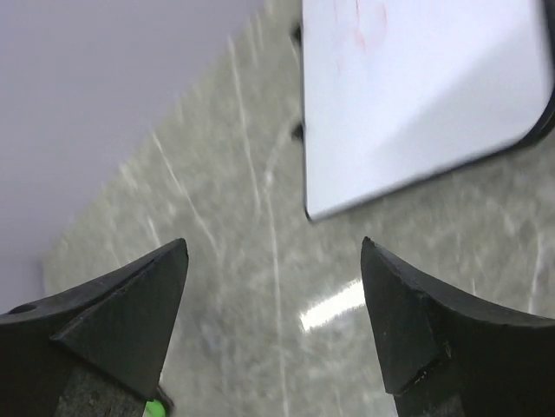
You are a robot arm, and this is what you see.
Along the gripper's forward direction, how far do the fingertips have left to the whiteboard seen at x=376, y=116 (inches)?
6.0 inches.

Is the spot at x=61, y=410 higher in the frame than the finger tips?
No.

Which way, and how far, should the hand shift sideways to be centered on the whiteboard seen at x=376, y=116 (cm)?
Right: 7.9 centimetres.

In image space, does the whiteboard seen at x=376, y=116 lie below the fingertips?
No.

